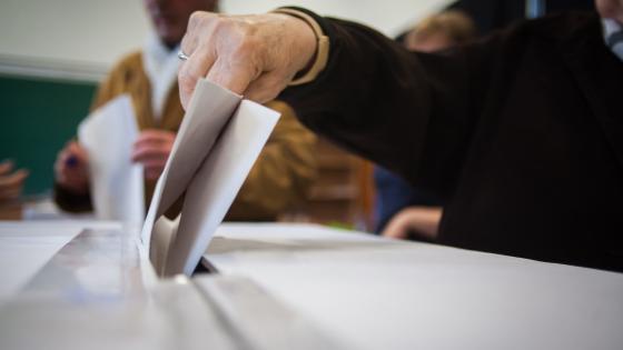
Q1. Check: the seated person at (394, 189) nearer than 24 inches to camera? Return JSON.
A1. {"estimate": false}

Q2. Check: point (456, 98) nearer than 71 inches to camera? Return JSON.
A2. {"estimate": true}

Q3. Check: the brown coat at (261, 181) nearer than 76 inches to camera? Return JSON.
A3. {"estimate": true}

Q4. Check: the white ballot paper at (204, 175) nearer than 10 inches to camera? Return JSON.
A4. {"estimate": false}

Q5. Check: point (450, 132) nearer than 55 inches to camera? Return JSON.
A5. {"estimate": true}

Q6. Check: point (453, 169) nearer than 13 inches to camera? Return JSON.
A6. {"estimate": false}

